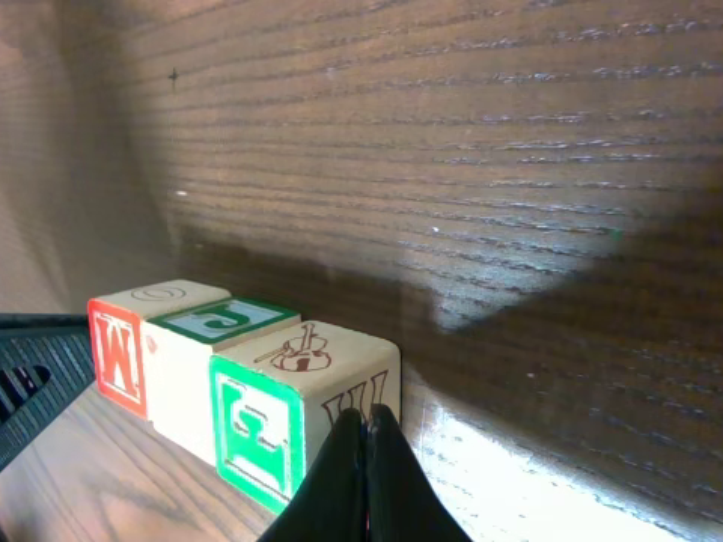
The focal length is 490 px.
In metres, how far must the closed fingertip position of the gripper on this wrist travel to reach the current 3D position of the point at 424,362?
0.02

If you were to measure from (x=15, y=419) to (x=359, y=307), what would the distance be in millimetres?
109

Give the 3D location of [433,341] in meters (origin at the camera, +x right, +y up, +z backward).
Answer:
(0.015, -0.015, -0.102)

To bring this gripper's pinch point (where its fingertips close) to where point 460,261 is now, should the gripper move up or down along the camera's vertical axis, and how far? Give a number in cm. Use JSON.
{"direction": "up", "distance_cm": 3.6}

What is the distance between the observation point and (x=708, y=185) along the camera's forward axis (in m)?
0.07

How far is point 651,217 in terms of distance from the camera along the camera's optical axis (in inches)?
2.90

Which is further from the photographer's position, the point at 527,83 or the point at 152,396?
the point at 152,396

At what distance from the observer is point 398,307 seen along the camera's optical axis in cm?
10.7

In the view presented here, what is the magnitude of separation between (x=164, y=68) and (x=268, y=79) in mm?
49

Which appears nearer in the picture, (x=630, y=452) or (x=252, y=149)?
(x=630, y=452)

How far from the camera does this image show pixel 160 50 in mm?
148

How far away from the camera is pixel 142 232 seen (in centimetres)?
17.4

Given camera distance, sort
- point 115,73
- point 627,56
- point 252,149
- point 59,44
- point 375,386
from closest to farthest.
point 627,56
point 375,386
point 252,149
point 115,73
point 59,44

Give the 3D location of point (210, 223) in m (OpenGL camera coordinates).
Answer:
(-0.045, 0.014, -0.146)

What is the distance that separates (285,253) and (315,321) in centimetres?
1.9

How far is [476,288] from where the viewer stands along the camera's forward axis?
0.09 m

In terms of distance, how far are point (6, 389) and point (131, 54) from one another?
4.35 inches

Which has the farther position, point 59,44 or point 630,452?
point 59,44

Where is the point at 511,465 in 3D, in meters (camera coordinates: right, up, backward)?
(0.029, -0.038, -0.096)

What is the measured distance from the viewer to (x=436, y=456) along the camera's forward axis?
107 mm

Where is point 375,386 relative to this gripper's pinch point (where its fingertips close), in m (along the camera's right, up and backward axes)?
(0.004, 0.010, -0.008)

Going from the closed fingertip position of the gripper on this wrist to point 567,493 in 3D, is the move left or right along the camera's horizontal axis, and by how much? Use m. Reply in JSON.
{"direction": "right", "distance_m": 0.039}

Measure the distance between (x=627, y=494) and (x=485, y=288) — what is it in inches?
1.65

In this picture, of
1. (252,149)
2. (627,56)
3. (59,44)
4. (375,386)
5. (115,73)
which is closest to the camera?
(627,56)

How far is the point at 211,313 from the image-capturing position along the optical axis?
12.5cm

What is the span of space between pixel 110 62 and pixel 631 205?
6.75 inches

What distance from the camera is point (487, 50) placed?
0.279ft
